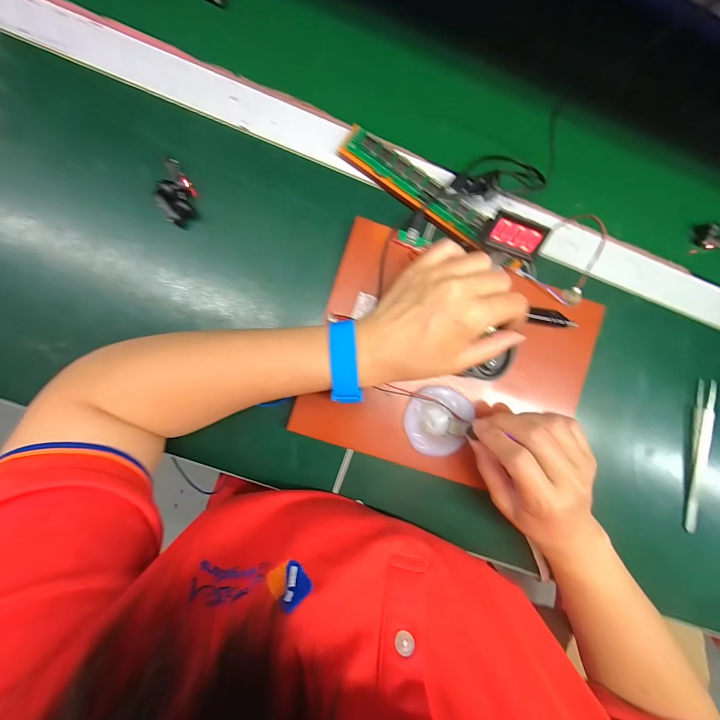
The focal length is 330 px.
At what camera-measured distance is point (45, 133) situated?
290 mm

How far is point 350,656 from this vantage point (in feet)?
0.615

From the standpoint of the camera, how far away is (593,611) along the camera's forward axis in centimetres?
27.7

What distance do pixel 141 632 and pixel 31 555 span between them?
0.204ft

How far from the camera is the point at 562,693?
0.207 metres

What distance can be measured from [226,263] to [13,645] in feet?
0.888

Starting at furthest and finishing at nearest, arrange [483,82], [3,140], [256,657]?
[483,82]
[3,140]
[256,657]

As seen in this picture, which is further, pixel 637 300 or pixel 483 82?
pixel 483 82

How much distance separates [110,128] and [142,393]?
24.6 centimetres

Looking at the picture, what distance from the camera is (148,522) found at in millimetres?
201

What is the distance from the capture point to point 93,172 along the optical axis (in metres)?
0.290

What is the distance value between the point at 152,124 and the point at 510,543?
50.3 cm

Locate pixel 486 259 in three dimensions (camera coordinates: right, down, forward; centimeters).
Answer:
(9.4, -7.5, 24.9)

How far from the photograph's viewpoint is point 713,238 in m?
0.335

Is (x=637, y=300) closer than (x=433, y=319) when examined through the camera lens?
No

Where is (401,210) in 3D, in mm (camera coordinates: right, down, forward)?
(40, -144, 320)

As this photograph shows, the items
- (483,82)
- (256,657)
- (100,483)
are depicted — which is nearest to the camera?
(256,657)

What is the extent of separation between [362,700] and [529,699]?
0.104m

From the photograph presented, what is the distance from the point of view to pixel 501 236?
0.266 meters

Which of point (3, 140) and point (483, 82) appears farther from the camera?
point (483, 82)

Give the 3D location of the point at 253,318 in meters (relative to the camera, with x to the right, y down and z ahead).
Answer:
(-0.096, -0.038, 0.301)

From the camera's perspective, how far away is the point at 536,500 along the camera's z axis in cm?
23.0

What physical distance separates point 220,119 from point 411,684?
44.8 centimetres
